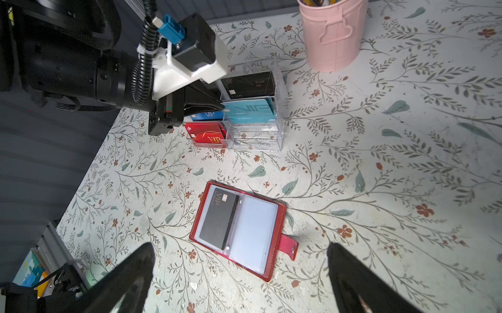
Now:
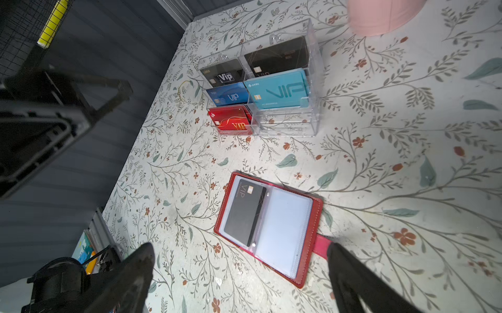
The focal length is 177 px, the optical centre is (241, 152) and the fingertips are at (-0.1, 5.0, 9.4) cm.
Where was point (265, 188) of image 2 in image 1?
[238, 196]
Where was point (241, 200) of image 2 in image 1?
[216, 207]
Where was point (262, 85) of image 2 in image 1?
[236, 106]
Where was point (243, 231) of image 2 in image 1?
[218, 236]
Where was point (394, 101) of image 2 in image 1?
[338, 125]
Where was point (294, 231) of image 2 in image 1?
[263, 232]
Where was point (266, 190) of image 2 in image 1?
[239, 197]
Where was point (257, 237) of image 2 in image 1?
[231, 241]
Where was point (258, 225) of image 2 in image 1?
[232, 230]
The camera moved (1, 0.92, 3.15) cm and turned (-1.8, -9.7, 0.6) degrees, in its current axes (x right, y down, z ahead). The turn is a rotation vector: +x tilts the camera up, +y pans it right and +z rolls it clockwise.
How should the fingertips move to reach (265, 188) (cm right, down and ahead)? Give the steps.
In image 1: (238, 196)
Lens distortion: small
With the camera's turn undone = (238, 196) rotated by (1.8, 9.7, -0.6) degrees = (269, 190)
Parallax in x = 269 − 265 = 4 px, too small to triangulate
Depth by eye ≈ 27.3 cm
Right of the camera ≈ 3.7 cm
Down from the camera ≈ 5.3 cm
Offset = (right, down, depth) − fingertips = (3.7, 5.3, 27.3) − (-0.1, 5.0, 9.4) = (3.8, 0.3, 17.9) cm
Would closing now pinch that exact spot? no
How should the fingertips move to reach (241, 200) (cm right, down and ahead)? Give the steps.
In image 1: (216, 207)
Lens distortion: small
With the camera's turn undone = (216, 207) rotated by (1.8, 9.7, -0.6) degrees = (247, 201)
Parallax in x = 247 − 241 = 6 px, too small to triangulate
Depth by eye ≈ 29.1 cm
Right of the camera ≈ 0.0 cm
Down from the camera ≈ 7.4 cm
Offset = (right, down, depth) − fingertips = (0.0, 7.4, 29.1) − (-0.1, 5.0, 9.4) = (0.1, 2.4, 19.7) cm
Would closing now pinch that exact spot? no
